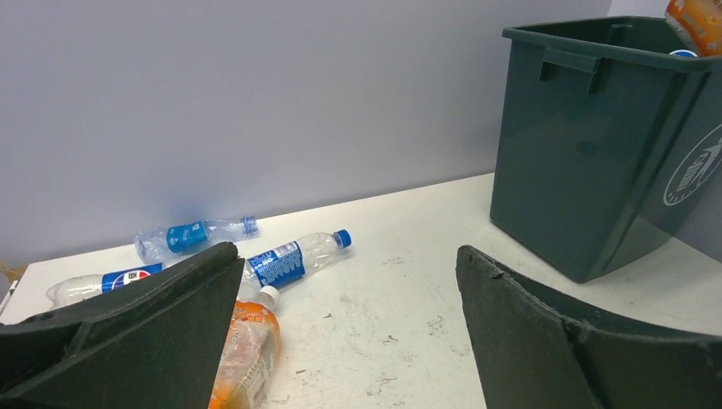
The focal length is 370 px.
Is the blue label at (x=277, y=264) positioned less than 30cm from the arm's fingertips?

no

The white cap closer than 70cm to the fingertips?

yes

